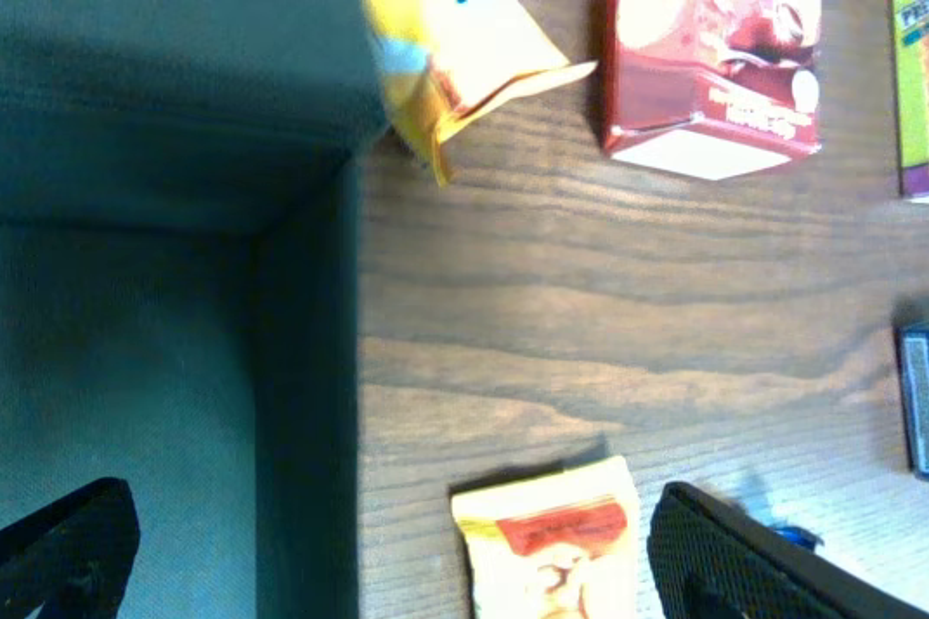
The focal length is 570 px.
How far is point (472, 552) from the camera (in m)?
0.166
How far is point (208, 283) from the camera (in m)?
0.147
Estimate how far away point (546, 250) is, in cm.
19.5
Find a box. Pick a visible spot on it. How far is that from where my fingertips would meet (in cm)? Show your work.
Where the fingertips would meet: pixel (383, 511), depth ≈ 9.5 cm
Box: pixel (714, 85), depth ≈ 17.5 cm
Forward = object depth − fingertip depth = 17.5 − 9.5 = 8.0 cm
Right of the fingertips ≈ 10.3 cm
Down from the fingertips ≈ -10.5 cm
Total distance = √(forward² + right² + down²) = √(8.0² + 10.3² + (-10.5)²) = 16.7 cm
